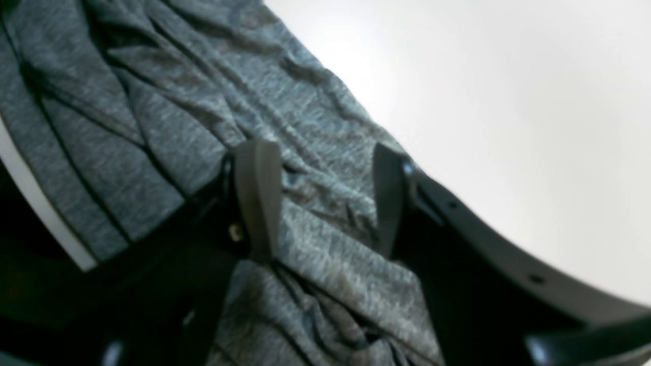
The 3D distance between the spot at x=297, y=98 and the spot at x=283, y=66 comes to 26 millimeters.
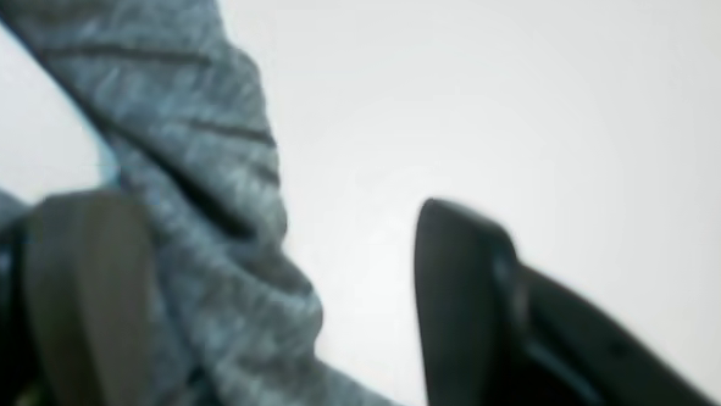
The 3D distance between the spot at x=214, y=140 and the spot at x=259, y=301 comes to 47 millimeters.
